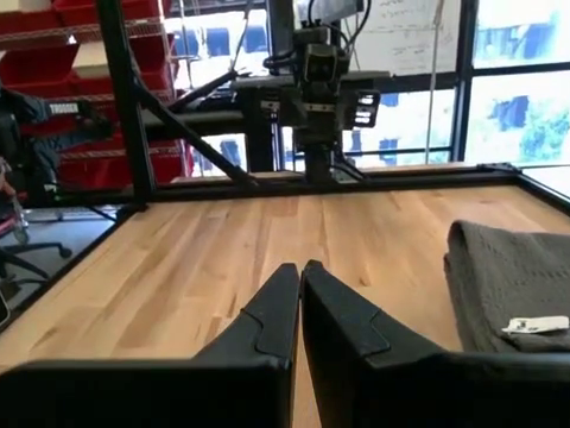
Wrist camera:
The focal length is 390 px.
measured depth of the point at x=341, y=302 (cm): 8
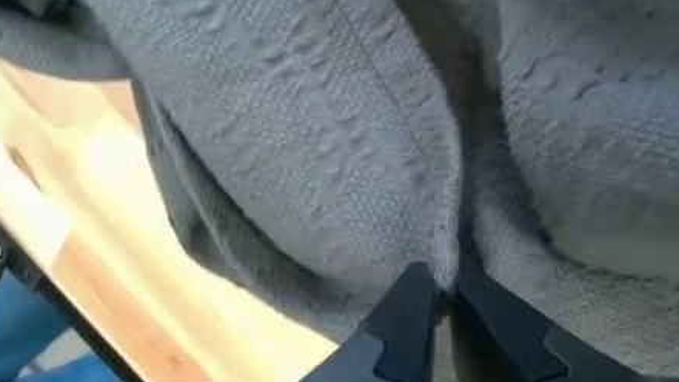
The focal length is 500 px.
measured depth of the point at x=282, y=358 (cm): 25
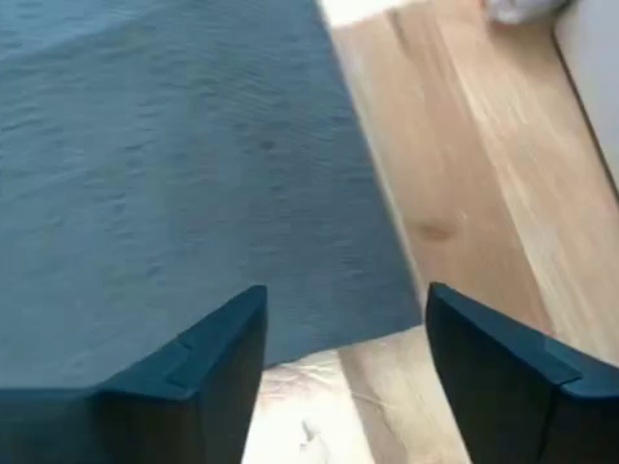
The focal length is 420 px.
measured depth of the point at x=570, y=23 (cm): 16
